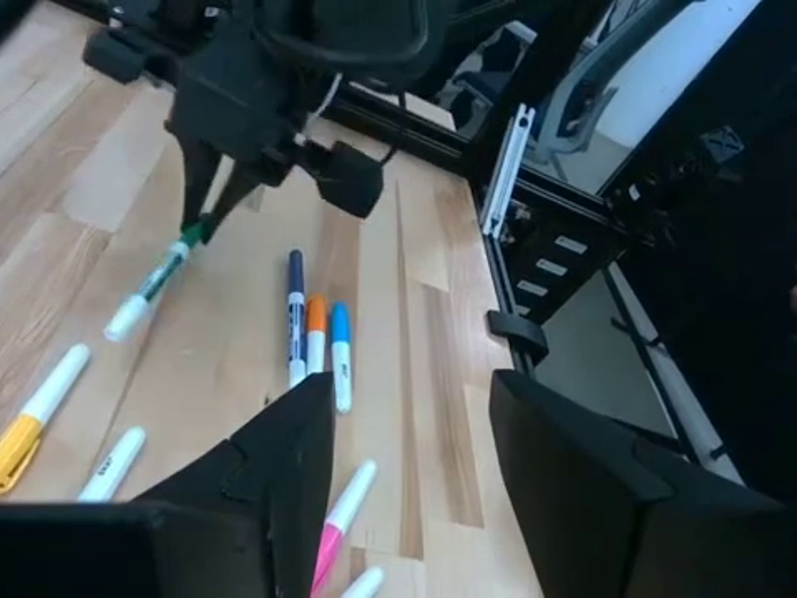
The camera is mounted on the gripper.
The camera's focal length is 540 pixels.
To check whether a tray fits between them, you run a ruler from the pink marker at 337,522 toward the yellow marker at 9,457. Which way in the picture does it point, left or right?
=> left
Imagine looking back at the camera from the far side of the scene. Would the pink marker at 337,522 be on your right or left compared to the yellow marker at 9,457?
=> left
